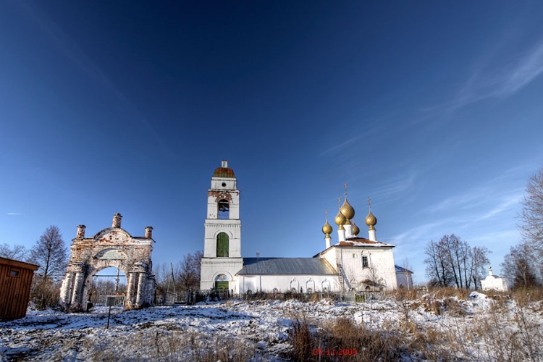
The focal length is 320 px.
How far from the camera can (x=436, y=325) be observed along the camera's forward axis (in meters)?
11.2

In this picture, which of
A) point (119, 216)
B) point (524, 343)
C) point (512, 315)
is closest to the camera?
point (524, 343)

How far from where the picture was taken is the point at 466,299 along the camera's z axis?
18109 millimetres

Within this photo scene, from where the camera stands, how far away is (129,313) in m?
16.3

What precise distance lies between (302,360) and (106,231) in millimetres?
17429

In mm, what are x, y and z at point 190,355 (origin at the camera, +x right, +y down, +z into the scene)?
(-1812, 3874, 7059)

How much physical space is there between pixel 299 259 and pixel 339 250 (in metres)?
4.70

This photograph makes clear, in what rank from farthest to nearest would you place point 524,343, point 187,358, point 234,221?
point 234,221 → point 524,343 → point 187,358

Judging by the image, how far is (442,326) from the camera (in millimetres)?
10719

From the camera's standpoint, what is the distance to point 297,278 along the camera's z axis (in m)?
31.7

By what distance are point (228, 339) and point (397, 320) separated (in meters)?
7.25

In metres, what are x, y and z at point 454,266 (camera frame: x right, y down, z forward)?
(24.49, 11.40, 42.50)

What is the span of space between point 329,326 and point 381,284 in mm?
26476

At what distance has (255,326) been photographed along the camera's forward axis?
10875 mm

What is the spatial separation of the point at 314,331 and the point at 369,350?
1.66 meters

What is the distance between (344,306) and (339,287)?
13.3 m

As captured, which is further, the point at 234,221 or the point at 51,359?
the point at 234,221

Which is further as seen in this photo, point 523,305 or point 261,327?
point 523,305

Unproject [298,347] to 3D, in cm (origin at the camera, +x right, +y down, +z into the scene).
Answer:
(66, 403, 766)

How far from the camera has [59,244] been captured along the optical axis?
1323 inches

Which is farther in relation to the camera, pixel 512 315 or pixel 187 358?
pixel 512 315

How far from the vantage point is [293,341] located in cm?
795

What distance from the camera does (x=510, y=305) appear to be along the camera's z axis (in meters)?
15.5
